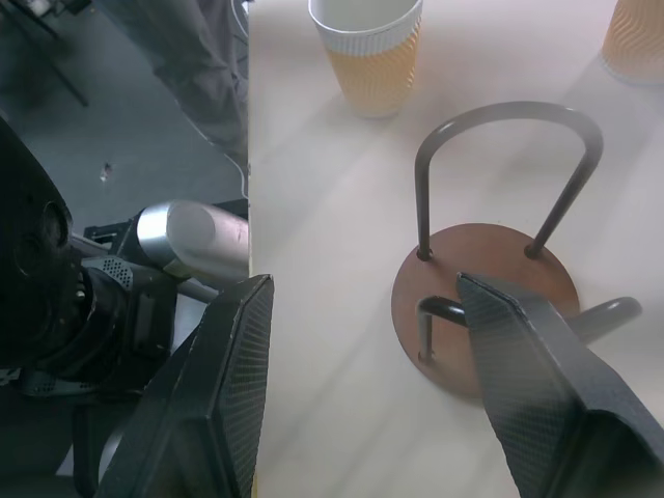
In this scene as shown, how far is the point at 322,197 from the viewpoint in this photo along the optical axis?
300mm

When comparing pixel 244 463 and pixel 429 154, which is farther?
pixel 429 154

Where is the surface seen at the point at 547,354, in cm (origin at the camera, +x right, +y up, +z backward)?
(3.6, -1.7, -6.6)

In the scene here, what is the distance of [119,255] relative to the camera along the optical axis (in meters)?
0.423

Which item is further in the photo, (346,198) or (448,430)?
(346,198)

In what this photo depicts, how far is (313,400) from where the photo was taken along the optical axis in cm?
24.4

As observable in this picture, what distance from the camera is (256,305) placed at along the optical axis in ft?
0.278

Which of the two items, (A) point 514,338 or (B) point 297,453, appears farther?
(B) point 297,453

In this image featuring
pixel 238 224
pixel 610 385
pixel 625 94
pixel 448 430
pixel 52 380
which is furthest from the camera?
pixel 238 224

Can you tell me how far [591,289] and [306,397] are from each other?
6.95 inches

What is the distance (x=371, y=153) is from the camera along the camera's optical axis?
1.001ft

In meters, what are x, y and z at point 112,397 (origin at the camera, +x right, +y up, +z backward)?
(-0.192, -0.134, -0.364)

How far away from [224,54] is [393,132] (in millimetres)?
809

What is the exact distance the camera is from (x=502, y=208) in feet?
0.861

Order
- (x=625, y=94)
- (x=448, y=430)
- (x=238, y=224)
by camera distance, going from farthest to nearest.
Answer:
(x=238, y=224)
(x=625, y=94)
(x=448, y=430)

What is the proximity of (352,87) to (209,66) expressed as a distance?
77.1cm

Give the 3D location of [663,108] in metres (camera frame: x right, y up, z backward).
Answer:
(0.223, 0.093, -0.268)

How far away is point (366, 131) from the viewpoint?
0.314 metres

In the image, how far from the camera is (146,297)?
38.8cm

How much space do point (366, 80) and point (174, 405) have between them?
0.255 m

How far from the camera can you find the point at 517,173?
0.270 metres

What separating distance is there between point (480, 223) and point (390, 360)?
0.335 ft

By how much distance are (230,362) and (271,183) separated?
0.844ft
